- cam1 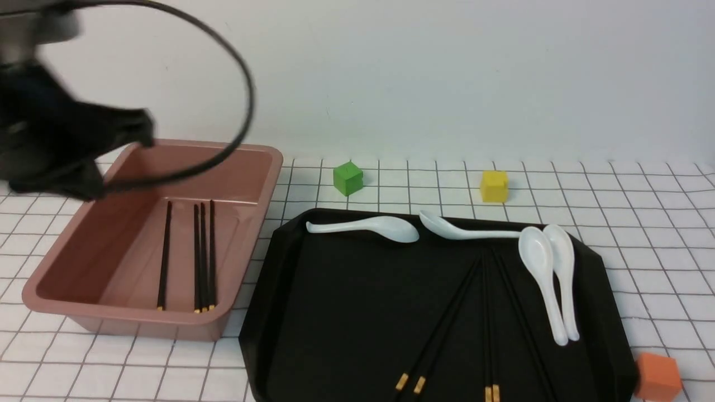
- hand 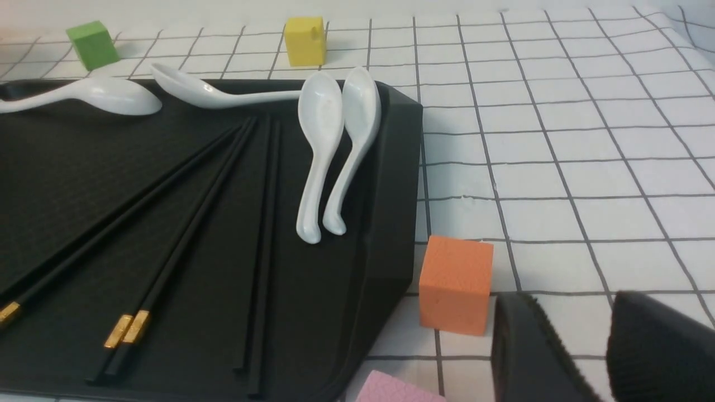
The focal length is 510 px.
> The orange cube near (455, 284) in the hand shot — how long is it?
around 2.1 inches
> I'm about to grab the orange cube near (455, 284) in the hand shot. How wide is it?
around 1.5 inches
